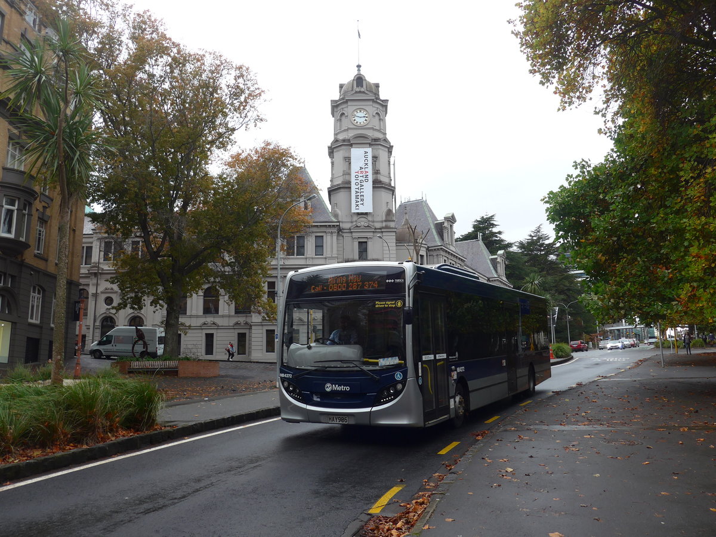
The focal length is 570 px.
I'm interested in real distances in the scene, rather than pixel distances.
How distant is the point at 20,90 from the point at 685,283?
54.4 feet

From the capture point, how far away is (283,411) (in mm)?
10234

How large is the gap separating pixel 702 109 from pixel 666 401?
7.43 meters

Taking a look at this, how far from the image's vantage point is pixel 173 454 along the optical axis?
9.00 metres

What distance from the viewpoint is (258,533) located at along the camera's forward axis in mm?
5258

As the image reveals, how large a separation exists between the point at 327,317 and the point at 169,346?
20.9m

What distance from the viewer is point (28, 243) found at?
2795 centimetres

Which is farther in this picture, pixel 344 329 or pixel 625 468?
pixel 344 329

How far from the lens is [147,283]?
27.5 metres

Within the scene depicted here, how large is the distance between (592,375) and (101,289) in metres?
46.1

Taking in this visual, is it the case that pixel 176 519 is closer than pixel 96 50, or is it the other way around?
pixel 176 519

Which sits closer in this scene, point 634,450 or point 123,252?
point 634,450

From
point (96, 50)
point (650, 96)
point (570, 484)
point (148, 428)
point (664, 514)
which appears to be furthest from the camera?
point (96, 50)

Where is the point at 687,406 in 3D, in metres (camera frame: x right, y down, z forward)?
(8.02, 3.37, 13.92)

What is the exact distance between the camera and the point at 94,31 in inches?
1016

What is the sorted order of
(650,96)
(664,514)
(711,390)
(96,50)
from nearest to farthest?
(664,514) → (650,96) → (711,390) → (96,50)

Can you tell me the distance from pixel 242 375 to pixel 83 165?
18.8 meters

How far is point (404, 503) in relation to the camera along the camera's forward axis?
6148 millimetres

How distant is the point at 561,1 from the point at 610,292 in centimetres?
1014

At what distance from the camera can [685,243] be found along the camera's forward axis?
12703mm

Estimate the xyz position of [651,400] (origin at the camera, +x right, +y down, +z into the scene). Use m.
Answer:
(7.97, 3.57, 15.49)

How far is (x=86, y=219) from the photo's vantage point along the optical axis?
6247 centimetres

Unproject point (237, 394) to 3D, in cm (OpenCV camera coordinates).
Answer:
(-412, 428, 1947)
